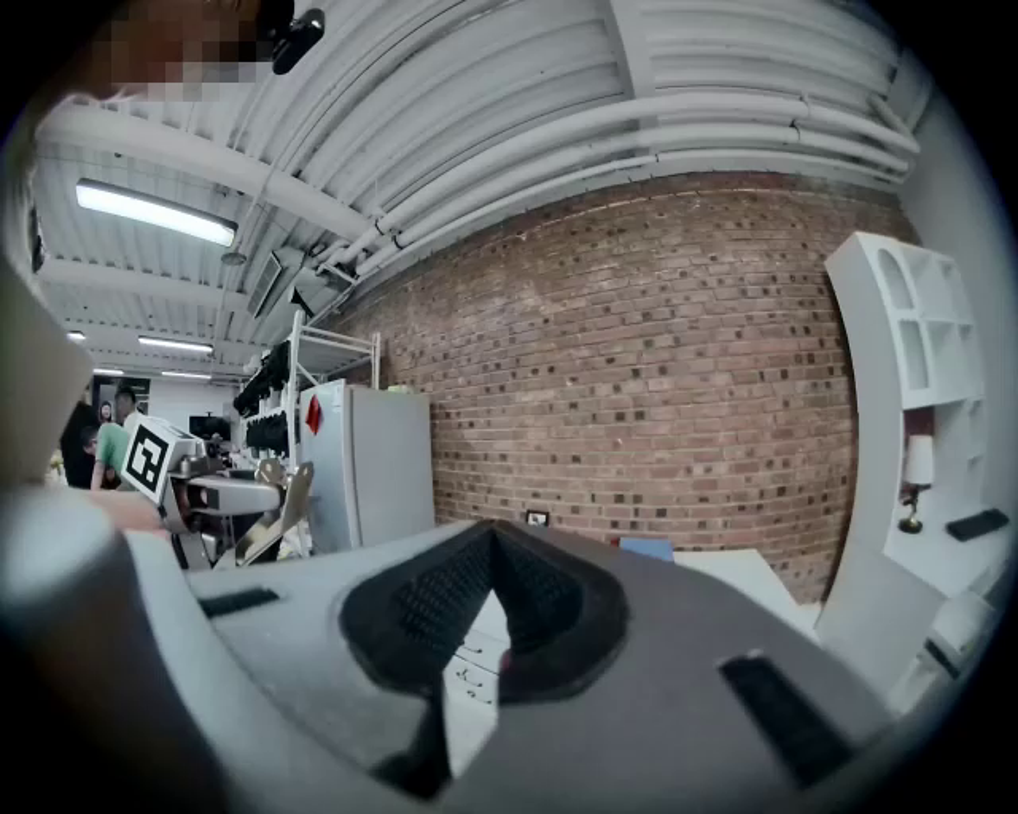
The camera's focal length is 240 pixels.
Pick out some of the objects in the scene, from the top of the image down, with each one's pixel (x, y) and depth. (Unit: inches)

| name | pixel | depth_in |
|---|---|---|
| white metal rack | [317, 355] | 58.0 |
| white refrigerator | [369, 450] | 38.0 |
| small black picture frame | [532, 517] | 42.5 |

